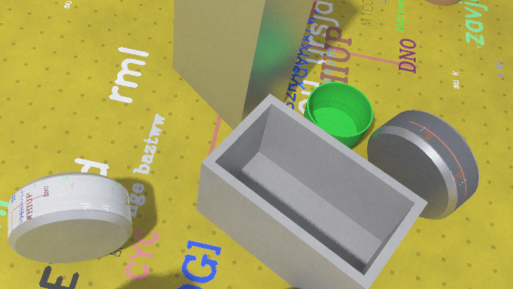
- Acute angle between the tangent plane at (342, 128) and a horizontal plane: 0 degrees
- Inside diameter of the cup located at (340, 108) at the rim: 2.1 inches
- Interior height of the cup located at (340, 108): 1.3 inches
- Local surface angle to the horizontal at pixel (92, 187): 27 degrees
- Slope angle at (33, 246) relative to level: 90 degrees
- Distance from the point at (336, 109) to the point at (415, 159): 4.3 inches
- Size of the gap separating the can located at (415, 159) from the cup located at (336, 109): 0.3 inches
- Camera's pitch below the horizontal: 58 degrees
